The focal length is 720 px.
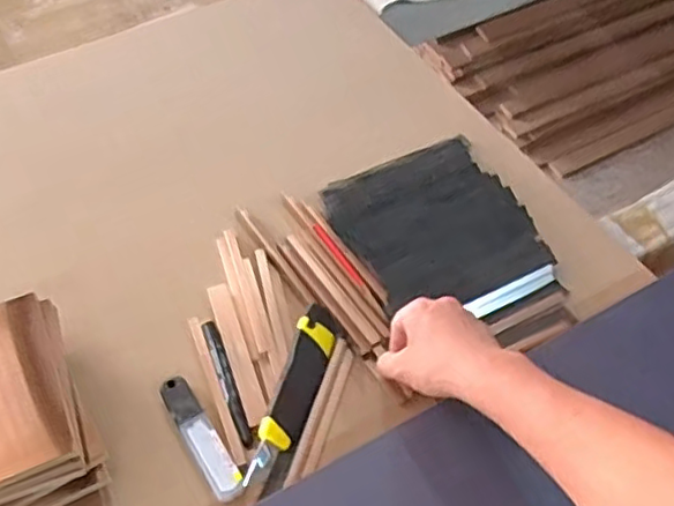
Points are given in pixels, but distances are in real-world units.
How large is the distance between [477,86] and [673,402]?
1601mm

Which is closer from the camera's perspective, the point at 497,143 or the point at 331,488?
the point at 331,488

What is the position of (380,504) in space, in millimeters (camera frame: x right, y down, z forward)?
(35, 204, 585)

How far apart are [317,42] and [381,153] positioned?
188 mm

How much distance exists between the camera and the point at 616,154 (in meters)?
2.128

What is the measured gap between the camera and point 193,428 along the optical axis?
0.640 meters

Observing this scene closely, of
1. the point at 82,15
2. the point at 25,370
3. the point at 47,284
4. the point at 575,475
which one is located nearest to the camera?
the point at 575,475

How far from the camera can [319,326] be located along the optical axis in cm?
68.0

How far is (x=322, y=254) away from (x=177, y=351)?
7.08 inches

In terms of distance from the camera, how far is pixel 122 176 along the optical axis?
879mm

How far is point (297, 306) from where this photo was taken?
0.732 meters

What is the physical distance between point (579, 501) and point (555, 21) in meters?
1.860

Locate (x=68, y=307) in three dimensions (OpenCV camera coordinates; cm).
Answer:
(-26.6, 5.4, 71.4)

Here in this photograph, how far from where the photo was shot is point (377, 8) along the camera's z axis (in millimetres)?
1056

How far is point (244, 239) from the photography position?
777mm

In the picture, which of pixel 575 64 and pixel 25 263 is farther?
pixel 575 64

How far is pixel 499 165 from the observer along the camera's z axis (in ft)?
2.741

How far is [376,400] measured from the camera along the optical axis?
667 millimetres

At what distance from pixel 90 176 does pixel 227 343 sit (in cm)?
32.2

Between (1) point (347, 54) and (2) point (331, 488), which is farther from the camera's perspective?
(1) point (347, 54)

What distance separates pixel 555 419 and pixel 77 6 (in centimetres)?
252.6

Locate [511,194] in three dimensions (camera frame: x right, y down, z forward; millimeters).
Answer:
(196, -65, 809)

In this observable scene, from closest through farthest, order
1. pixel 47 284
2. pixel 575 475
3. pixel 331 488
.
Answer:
pixel 575 475 < pixel 331 488 < pixel 47 284
